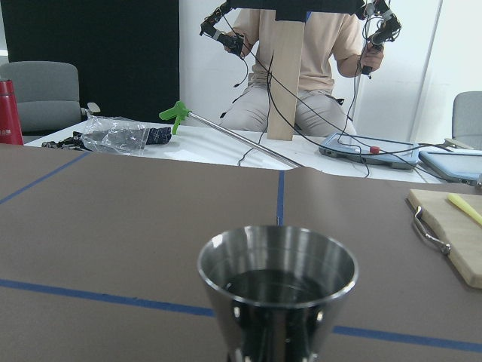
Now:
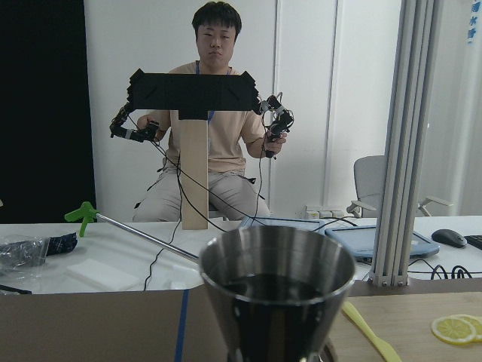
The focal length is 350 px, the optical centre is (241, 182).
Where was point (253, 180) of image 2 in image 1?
[341, 101]
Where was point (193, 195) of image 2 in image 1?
[282, 104]
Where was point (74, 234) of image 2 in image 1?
[169, 128]
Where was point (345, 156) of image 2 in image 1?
[443, 92]
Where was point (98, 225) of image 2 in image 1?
[188, 127]
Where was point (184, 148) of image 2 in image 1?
[277, 53]
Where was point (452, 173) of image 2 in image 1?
out of view
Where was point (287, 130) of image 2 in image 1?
[391, 38]
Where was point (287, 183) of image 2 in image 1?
[372, 116]
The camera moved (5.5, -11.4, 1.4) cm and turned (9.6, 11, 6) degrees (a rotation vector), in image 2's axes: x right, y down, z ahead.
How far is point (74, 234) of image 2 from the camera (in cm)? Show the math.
Match in image 1: (169, 128)
Lens distortion: small
Corrected for the turn = (169, 128) rotated by (-9.6, -11, -6) degrees = (94, 198)
Parallax in y = 198 - 234 = -36 px
Pixels from centre = 198 - 182 = 16 px
Depth = (focal length * move down - pixels from centre * move ahead) / parallax = (350 * (-11.4) - 16 * 1.4) / (-36) = (-3990 - 22.4) / (-36) = -4012.4 / (-36) = 111.5 cm
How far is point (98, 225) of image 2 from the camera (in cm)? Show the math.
Match in image 1: (188, 127)
Lens distortion: small
Corrected for the turn = (188, 127) rotated by (-9.6, -11, -6) degrees = (115, 195)
Parallax in y = 195 - 225 = -30 px
Pixels from centre = 195 - 182 = 13 px
Depth = (focal length * move down - pixels from centre * move ahead) / parallax = (350 * (-11.4) - 13 * 1.4) / (-30) = (-3990 - 18.2) / (-30) = -4008.2 / (-30) = 133.6 cm
